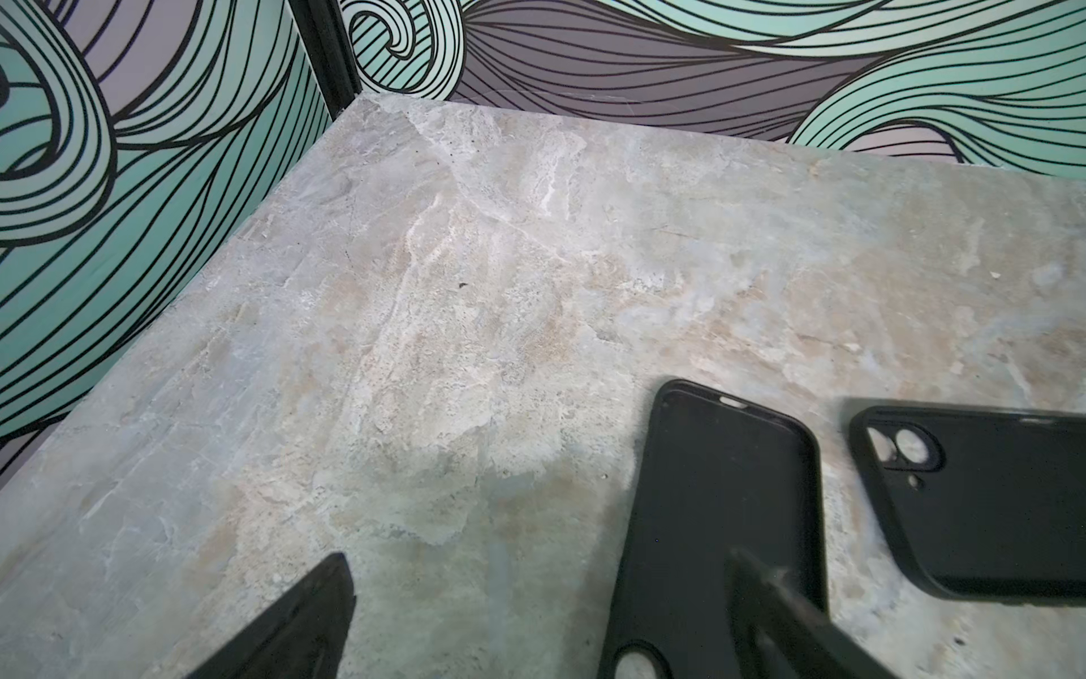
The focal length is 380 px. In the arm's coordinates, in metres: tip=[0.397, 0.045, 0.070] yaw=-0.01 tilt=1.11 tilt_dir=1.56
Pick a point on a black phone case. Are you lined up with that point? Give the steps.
Black phone case: at (729, 489)
Where the gripper would land if lowered straight down: (532, 601)
Error right in the image ≈ 0.088 m
Error up in the image ≈ 0.038 m
Image right, in the arm's axes = (cos(yaw), sin(yaw)) = (cos(-0.01), sin(-0.01)) = (1.000, -0.010)
Image up, in the arm's axes = (-sin(yaw), cos(yaw)) = (0.010, 1.000)
Move = error right · image right + error up · image up = 0.088 · (1.000, -0.010) + 0.038 · (0.010, 1.000) = (0.088, 0.037) m
Target = tip + move = (0.397, 0.045) + (0.088, 0.037) = (0.485, 0.082) m
Length of the move = √(0.088² + 0.037²) = 0.095 m
Lined up (within 0.02 m)? 0.095 ≥ 0.02, so no
